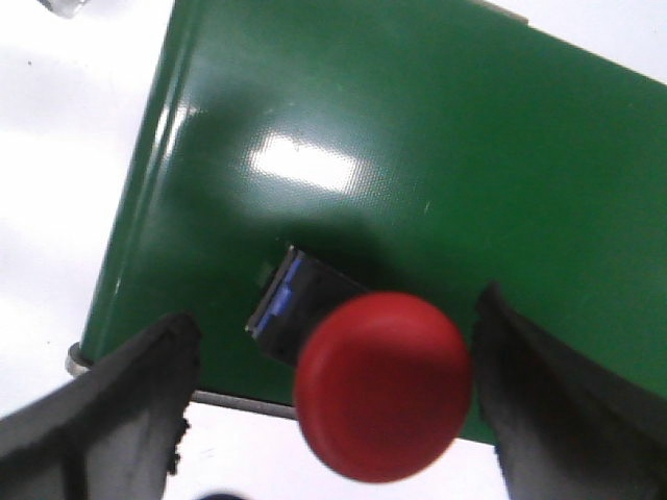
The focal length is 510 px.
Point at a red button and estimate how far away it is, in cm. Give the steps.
Position in the image: (383, 388)
Edge pixels: (295, 387), (470, 387)
Span in the image = 470 - 295 = 175 px
Actual span: about 3.9 cm
Distance from the camera = focal length * actual span / span in the image = 510 * 3.9 / 175 = 11.4 cm
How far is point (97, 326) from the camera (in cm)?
16.6
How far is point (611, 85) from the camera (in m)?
0.19
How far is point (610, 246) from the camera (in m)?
0.20
